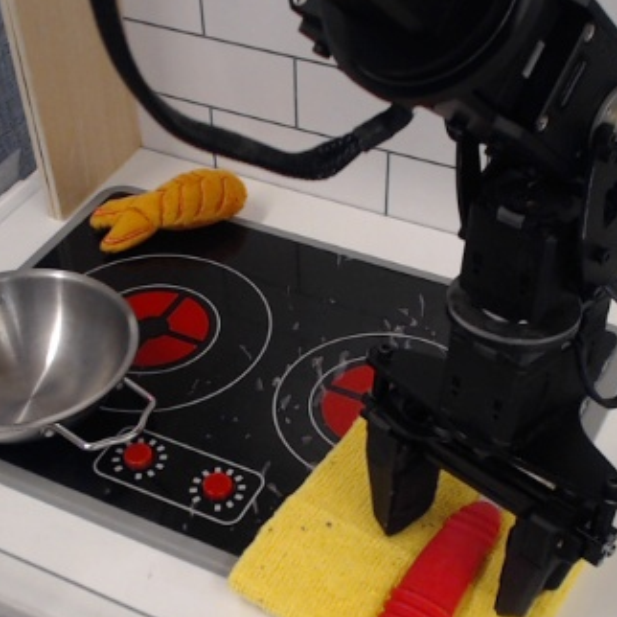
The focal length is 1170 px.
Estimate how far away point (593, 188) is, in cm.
30.0
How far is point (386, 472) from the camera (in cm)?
40.4
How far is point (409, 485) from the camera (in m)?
0.414
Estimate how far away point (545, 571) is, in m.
0.369
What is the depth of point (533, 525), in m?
0.362
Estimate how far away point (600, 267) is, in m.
0.328
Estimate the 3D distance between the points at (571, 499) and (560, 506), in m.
0.004
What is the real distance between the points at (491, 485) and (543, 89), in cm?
14.6
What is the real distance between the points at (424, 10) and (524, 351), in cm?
13.8
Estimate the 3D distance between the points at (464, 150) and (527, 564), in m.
0.132
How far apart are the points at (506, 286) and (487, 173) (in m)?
0.035
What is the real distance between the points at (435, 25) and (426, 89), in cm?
1.8
